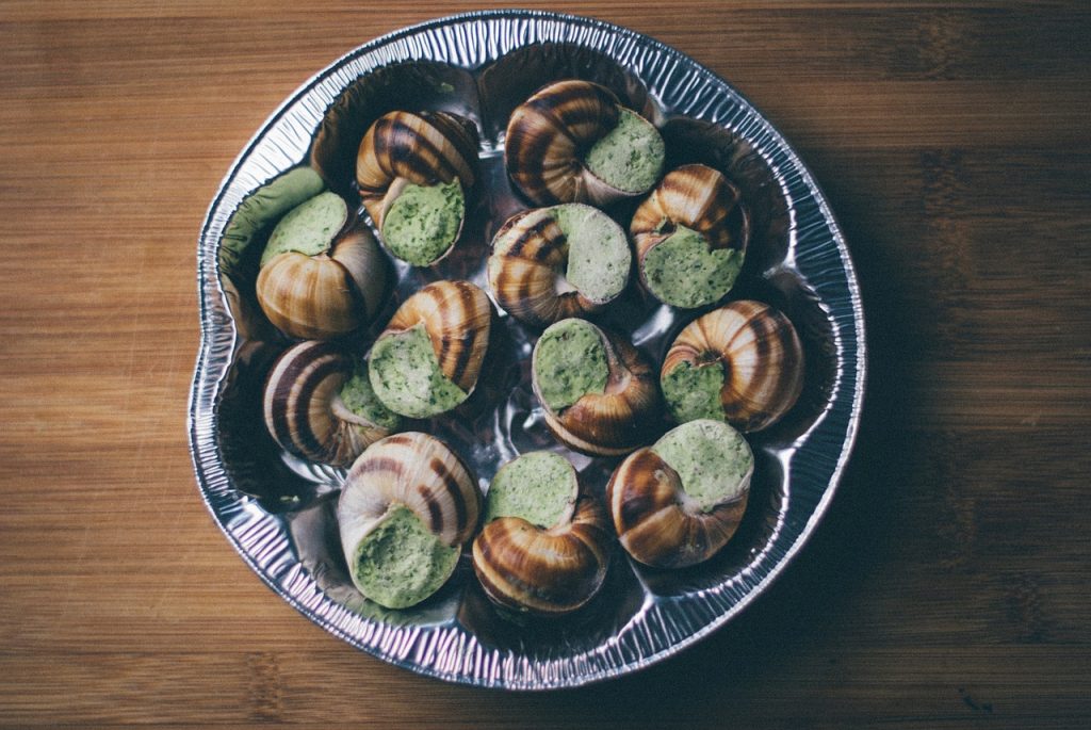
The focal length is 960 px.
[request] Width of the crimped foil rim at x=646, y=627 greater than 30 cm? Reply YES or NO.
[reply] NO
[request] width check, the foil pan at x=505, y=404 vs 40 cm: is it wider
Reply YES or NO.
[reply] NO
[request] What is the true 3D distance from the foil pan at x=505, y=404 to the green herb butter at x=402, y=561? Measure in centimetres. A rough figure will do.
[reply] 5
[request] Tell me if the green herb butter at x=402, y=561 would slide into a 1.1 cm opening without touching the sides. Reply YES or NO.
[reply] NO
[request] How wide is the snail shell at x=405, y=517 from the gripper's point of view? Measure in centimetres. A rough figure will do.
[reply] 3
[request] Give me the depth of the foil pan at x=505, y=404. Measure in centimetres. A rough figure will do.
[reply] 24
